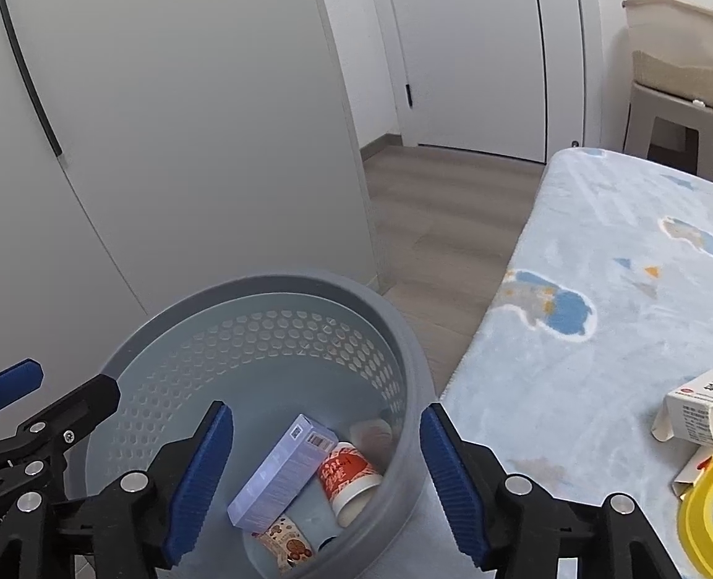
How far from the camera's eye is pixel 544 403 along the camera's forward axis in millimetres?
192

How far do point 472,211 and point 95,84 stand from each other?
1.129 m

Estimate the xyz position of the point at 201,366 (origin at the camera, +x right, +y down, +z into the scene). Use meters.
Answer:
(-0.145, 0.071, 0.331)

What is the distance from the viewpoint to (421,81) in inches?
57.83

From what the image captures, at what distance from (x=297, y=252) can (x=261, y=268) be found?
0.089m

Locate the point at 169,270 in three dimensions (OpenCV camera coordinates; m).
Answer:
(-0.266, -0.030, 0.498)

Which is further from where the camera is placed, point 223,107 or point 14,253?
point 223,107

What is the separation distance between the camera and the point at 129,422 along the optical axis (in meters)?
0.268

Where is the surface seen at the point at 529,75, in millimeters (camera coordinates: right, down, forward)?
(668, -817, 1169)

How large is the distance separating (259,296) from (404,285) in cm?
70.7

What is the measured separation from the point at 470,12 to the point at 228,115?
1.210m

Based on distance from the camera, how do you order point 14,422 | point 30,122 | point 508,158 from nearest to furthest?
point 30,122
point 14,422
point 508,158

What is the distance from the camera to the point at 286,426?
40.0 centimetres

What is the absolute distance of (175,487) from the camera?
2.77 inches

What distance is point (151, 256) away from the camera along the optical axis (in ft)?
1.532

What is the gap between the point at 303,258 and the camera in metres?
0.719

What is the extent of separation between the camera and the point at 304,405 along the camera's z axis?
390mm

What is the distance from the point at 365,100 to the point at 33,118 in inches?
56.96

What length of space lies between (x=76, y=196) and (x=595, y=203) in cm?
58.9

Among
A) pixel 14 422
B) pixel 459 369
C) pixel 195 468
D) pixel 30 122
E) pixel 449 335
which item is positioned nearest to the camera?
pixel 195 468

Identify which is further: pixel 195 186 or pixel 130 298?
pixel 195 186

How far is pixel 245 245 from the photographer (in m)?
0.600

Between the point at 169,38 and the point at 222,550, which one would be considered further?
the point at 169,38
